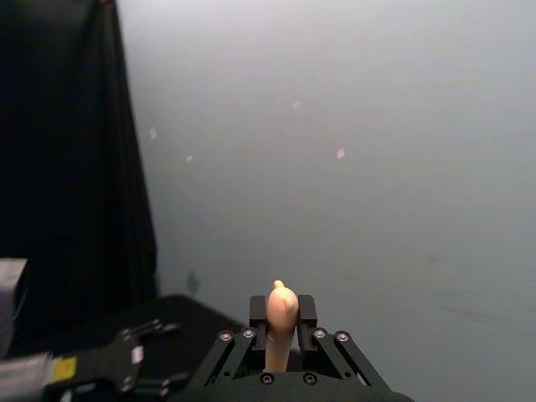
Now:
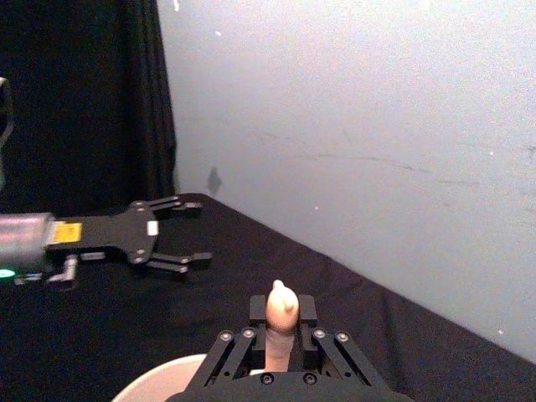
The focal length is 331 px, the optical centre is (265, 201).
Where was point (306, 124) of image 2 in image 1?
[267, 236]
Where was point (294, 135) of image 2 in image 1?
[258, 244]
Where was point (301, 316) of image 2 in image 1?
on the gripper
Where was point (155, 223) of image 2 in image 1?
[139, 349]
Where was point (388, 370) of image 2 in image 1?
out of view
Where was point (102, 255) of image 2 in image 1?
[93, 385]
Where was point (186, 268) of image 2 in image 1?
[167, 389]
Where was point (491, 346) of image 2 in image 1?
out of view
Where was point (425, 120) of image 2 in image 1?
[355, 235]
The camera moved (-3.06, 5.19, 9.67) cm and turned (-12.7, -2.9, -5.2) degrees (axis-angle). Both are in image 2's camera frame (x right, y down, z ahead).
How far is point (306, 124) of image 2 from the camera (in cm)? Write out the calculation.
Match in image 1: (267, 236)
Lens distortion: small
Corrected for the turn = (267, 236) rotated by (12.7, 2.9, 5.2) degrees = (284, 163)
Shift in y = 163 - 124 = 39 px
Pixels from centre = 163 - 201 = -38 px
Depth = (focal length × move down - pixels from centre × move ahead) / shift = (331 × 5.19 - (-38) × 9.67) / 39 = (1717.89 - (-367.46)) / 39 = 2085.35 / 39 = 53.5 cm
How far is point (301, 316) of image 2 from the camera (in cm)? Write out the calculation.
Match in image 1: it moves with the camera, so can't triangulate
Depth ≈ 14.4 cm
